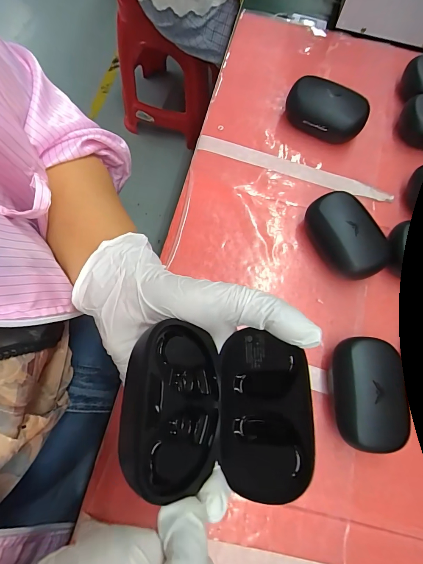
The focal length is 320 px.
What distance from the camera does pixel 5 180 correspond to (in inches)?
7.82

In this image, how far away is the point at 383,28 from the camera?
0.40 m

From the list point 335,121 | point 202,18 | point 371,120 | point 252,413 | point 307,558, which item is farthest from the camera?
point 202,18

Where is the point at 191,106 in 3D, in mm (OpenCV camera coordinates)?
(-67, -596, 1079)

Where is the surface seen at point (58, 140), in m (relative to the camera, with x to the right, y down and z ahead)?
(-0.116, -0.107, 0.240)

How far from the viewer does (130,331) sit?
0.19 metres

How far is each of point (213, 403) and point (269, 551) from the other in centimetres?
15.1

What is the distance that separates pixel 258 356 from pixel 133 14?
3.495 ft

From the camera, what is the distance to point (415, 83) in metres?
0.35

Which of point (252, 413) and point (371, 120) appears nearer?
point (252, 413)

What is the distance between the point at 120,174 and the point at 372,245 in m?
0.25

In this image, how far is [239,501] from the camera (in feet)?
0.81

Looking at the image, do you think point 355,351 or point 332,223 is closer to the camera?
point 355,351

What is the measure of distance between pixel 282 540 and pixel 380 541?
0.08m

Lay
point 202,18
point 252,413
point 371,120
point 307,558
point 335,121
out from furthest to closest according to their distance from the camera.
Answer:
point 202,18 → point 371,120 → point 335,121 → point 307,558 → point 252,413

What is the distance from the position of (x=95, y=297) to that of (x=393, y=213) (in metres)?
0.31

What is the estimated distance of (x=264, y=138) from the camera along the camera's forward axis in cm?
35.5

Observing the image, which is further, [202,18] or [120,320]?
[202,18]

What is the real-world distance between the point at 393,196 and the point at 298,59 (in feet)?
0.70

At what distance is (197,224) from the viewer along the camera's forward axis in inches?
12.65

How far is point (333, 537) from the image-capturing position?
0.796 ft

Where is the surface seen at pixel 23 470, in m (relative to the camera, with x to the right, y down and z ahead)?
(-0.141, 0.141, 0.237)

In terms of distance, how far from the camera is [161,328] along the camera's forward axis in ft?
0.55
